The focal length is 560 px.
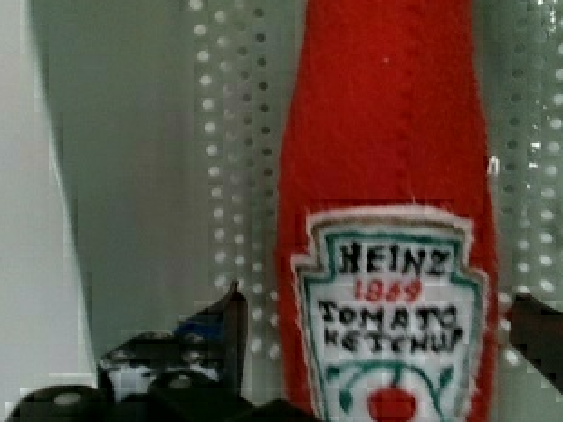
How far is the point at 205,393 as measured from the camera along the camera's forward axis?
99 millimetres

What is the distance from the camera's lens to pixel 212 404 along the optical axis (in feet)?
0.31

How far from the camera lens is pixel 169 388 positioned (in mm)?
100

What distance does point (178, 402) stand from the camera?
0.10 metres
